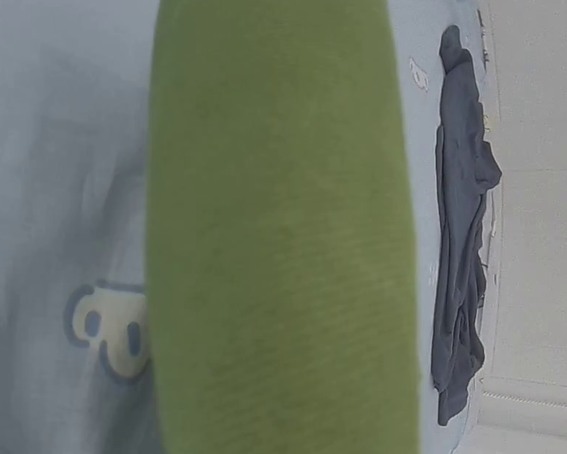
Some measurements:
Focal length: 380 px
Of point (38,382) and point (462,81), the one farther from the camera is point (462,81).
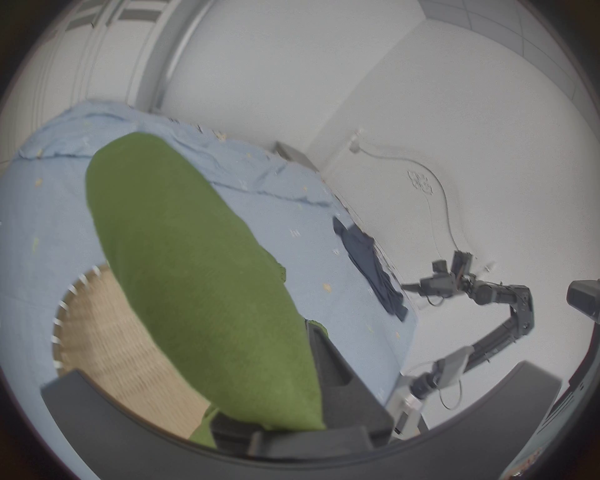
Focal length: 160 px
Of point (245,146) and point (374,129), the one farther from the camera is point (374,129).
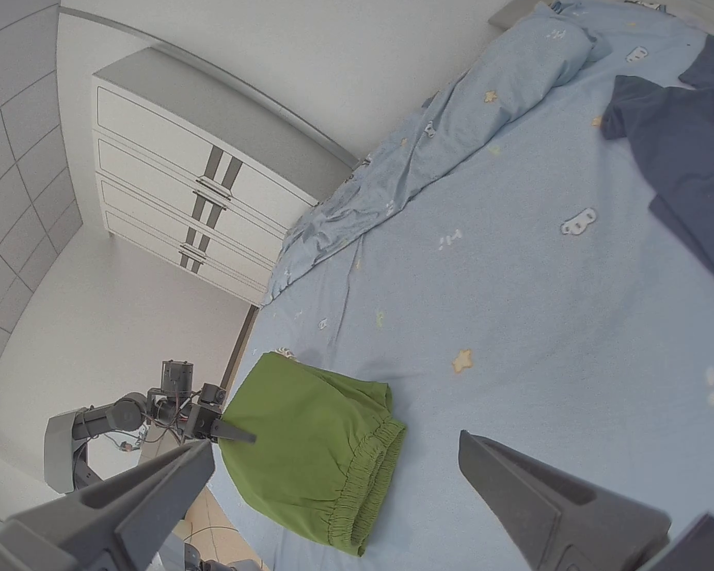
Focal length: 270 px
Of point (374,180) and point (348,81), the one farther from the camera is point (348,81).
